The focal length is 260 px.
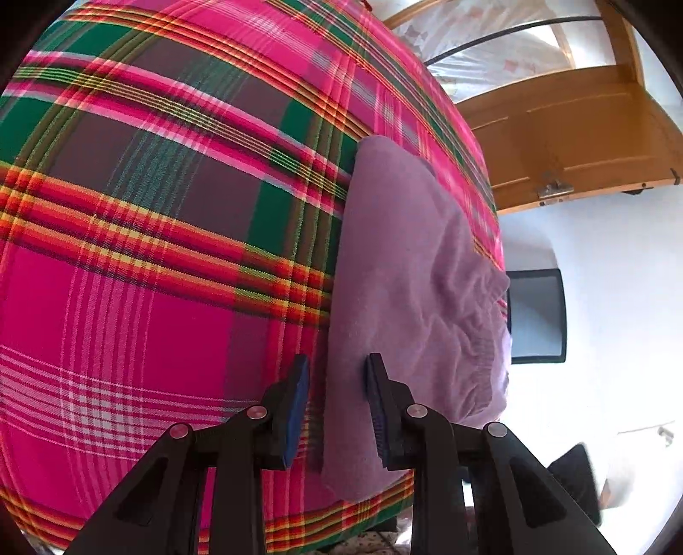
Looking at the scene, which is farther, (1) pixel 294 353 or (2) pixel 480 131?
(2) pixel 480 131

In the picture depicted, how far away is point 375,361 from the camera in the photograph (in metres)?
0.118

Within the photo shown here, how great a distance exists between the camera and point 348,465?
11.9 centimetres

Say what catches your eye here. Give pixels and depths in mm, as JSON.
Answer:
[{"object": "purple garment", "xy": [410, 273], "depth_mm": 161}, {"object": "plaid bedspread", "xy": [150, 239], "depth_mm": 81}]

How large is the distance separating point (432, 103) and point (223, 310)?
0.462 metres

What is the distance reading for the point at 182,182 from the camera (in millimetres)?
90

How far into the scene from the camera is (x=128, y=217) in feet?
0.242

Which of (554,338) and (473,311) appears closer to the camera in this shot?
(473,311)

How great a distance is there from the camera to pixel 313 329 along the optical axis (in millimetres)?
132

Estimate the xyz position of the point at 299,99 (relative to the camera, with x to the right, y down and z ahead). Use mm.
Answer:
(-28, -131, 140)

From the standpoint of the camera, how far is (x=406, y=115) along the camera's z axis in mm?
250

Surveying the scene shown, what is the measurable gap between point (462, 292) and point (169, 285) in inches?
7.96

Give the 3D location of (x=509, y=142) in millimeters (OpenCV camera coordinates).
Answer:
(866, -778, 978)

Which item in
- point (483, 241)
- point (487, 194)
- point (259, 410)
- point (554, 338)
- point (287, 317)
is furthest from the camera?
point (554, 338)

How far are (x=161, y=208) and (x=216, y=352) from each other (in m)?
0.063

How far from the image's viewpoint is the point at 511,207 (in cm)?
91.3

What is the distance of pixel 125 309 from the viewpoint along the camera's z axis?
7.2cm
